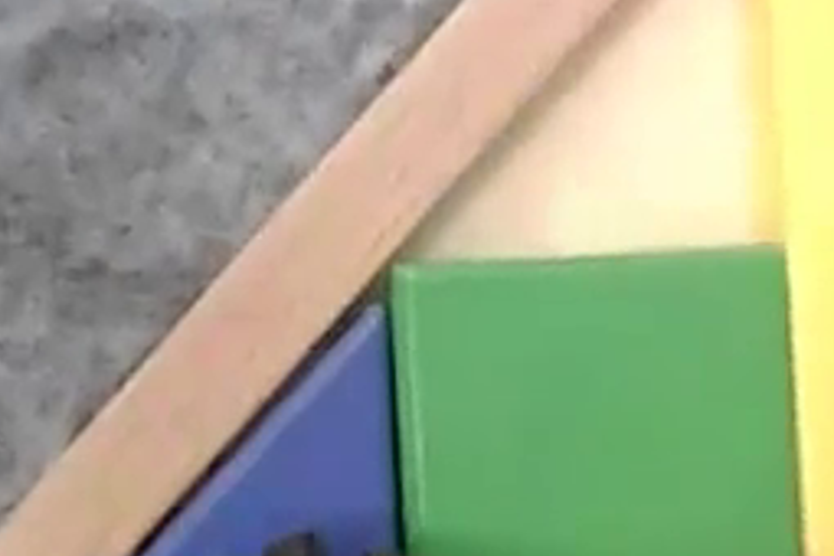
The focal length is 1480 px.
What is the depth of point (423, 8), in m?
0.14
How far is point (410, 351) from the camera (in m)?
0.13
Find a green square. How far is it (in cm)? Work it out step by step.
Location: (596, 407)
Edges: (399, 470), (791, 450)
Span in the image = sqrt((791 - 399)**2 + (470 - 450)**2) = 393 px
Physical span ~ 3.7 cm
Depth = focal length * physical span / span in the image = 1480 * 3.7 / 393 = 13.9 cm
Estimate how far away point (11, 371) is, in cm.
13.7
